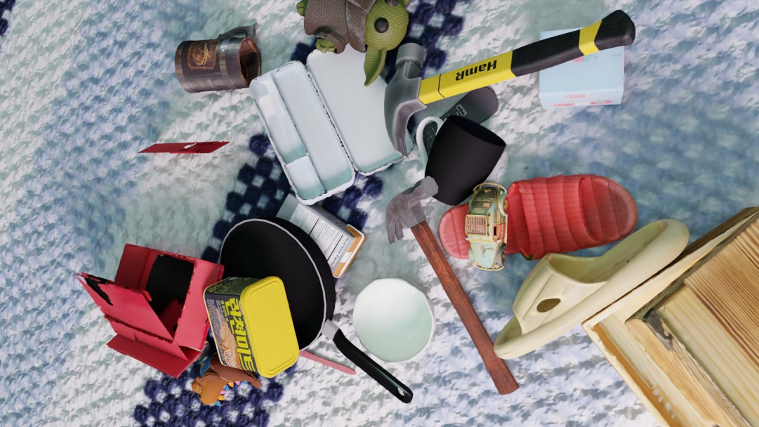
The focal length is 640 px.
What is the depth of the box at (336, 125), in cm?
92.8
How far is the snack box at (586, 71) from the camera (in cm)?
77.9
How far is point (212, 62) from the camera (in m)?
0.952
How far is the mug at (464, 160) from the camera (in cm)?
85.3
